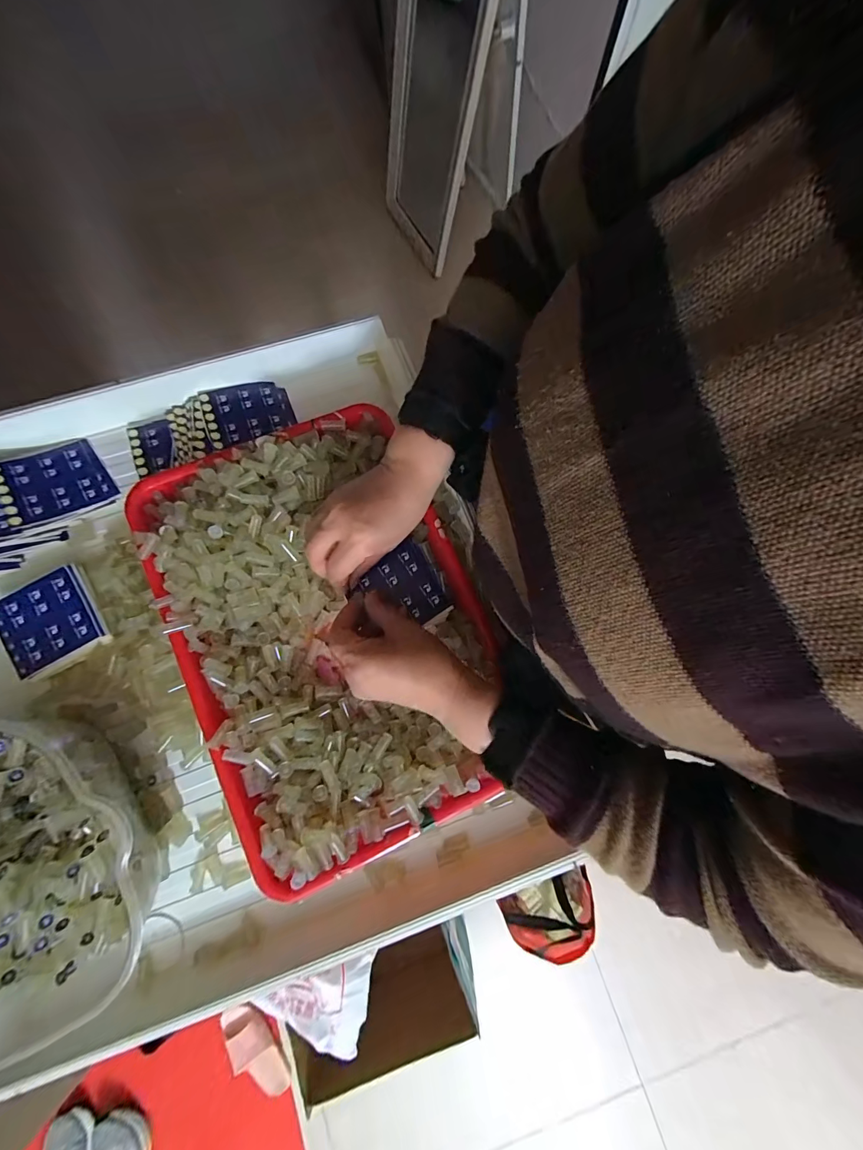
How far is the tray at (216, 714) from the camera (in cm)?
36.7
